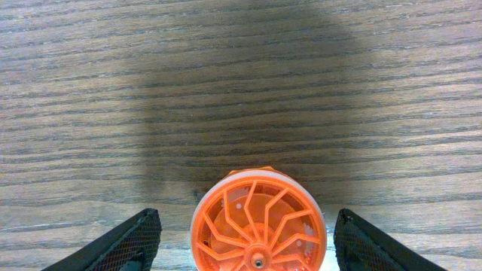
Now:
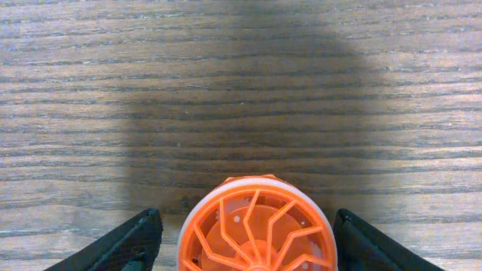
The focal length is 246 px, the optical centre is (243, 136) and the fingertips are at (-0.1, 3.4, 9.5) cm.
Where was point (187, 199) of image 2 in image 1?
[197, 191]
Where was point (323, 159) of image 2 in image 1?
[315, 151]
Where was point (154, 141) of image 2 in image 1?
[165, 142]
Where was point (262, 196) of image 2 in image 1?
[260, 186]
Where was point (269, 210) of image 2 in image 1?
[266, 197]
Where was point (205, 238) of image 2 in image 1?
[212, 223]
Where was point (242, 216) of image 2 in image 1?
[243, 203]
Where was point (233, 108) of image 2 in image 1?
[232, 109]
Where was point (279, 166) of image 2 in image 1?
[275, 159]
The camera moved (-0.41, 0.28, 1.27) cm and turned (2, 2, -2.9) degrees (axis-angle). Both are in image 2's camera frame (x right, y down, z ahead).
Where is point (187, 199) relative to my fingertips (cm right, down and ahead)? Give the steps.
In image 1: (197, 191)
Lens distortion: small
Corrected for the turn = (197, 191) rotated by (-2, -2, 2.9) degrees = (185, 198)
Disparity in x = 185 - 187 = -2 px, too small to triangulate
Estimated depth ≈ 10.2 cm
Right of the camera = (x - centre x) * depth / focal length = (187 - 243) * 10.2 / 246 = -2.3 cm
Down from the camera = (y - centre y) * depth / focal length = (199 - 136) * 10.2 / 246 = 2.6 cm
From the fingertips = (right, down, depth) - fingertips = (-2.3, 2.6, 10.2) - (-0.1, 3.4, 9.5) = (-2.2, -0.8, 0.7) cm
Would closing now pinch that exact spot? maybe
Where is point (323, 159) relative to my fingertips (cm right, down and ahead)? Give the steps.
In image 1: (315, 151)
Lens distortion: small
Corrected for the turn = (315, 151) rotated by (-2, -2, 2.9) degrees = (305, 163)
Disparity in x = 305 - 323 = -18 px
Pixels from centre = 305 - 243 = 62 px
Depth = (focal length * move right - pixels from centre * move ahead) / disparity = (246 * (-0.41) - 62 * 1.27) / (-18) = (-100.86 - 78.74) / (-18) = -179.6 / (-18) = 10.0 cm
Right of the camera = (x - centre x) * depth / focal length = (323 - 243) * 10.0 / 246 = 3.3 cm
Down from the camera = (y - centre y) * depth / focal length = (159 - 136) * 10.0 / 246 = 0.9 cm
From the fingertips = (right, down, depth) - fingertips = (3.3, 0.9, 10.0) - (-0.1, 3.4, 9.5) = (3.4, -2.5, 0.5) cm
Would closing now pinch that exact spot? no
